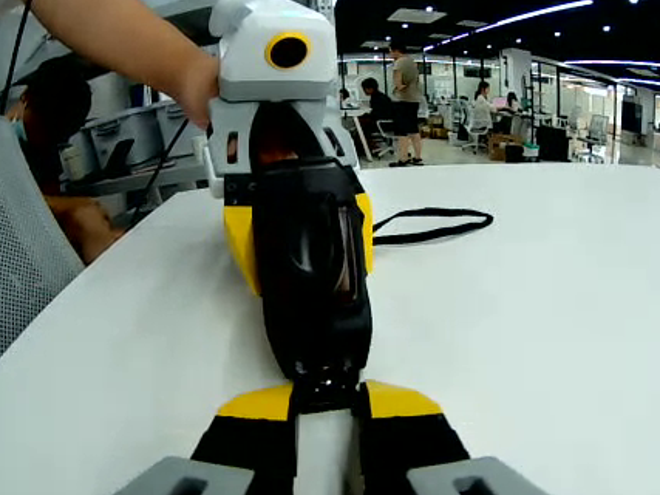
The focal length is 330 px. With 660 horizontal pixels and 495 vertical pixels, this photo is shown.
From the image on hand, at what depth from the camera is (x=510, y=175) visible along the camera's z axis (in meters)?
0.44

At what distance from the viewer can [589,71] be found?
420.0cm

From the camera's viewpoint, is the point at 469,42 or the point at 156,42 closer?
the point at 156,42

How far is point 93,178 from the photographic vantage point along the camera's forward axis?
98.3cm

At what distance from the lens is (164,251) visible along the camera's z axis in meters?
0.27

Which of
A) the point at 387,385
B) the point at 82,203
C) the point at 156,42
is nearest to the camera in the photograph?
the point at 387,385

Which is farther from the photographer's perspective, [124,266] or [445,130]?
[445,130]

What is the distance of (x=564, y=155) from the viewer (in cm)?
354.4

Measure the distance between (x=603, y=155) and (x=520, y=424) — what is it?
5.61 metres

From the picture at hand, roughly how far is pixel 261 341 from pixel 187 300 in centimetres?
7.0

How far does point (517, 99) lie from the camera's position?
445.6 cm

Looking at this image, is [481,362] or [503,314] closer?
[481,362]

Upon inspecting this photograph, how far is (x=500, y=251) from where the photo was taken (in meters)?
0.23

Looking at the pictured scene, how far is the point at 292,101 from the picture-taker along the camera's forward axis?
203 mm

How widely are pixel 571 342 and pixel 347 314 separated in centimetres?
11.9

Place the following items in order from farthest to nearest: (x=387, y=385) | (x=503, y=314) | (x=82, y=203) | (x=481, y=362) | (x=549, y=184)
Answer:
1. (x=82, y=203)
2. (x=549, y=184)
3. (x=503, y=314)
4. (x=481, y=362)
5. (x=387, y=385)

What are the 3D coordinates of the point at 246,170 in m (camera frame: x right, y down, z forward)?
(-0.049, -0.044, 0.184)

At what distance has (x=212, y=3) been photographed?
71.2 cm

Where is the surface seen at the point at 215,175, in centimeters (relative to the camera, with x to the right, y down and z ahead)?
(-6.7, -4.2, 18.1)

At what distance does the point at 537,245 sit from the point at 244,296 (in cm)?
22.5

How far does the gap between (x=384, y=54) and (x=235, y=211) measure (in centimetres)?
598.5

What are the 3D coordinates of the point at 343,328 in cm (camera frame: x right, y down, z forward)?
(0.5, 3.0, 11.9)

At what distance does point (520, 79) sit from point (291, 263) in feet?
20.84
